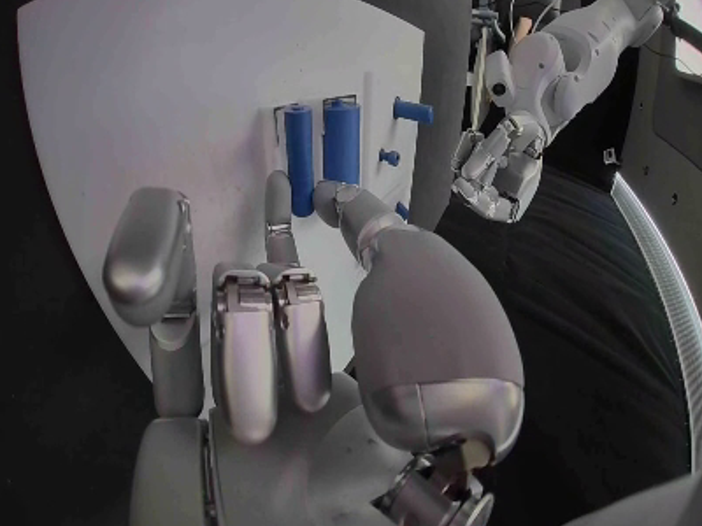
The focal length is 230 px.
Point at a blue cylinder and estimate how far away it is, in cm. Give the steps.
Location: (343, 121)
Edge pixels: (323, 142), (358, 142)
Size in pixels = 358 - 323 = 35 px
Real size: about 2.4 cm
Depth = focal length * real size / size in pixels = 230 * 2.4 / 35 = 15.8 cm
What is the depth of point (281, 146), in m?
0.14
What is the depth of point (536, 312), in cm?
77.3
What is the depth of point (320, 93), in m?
0.16
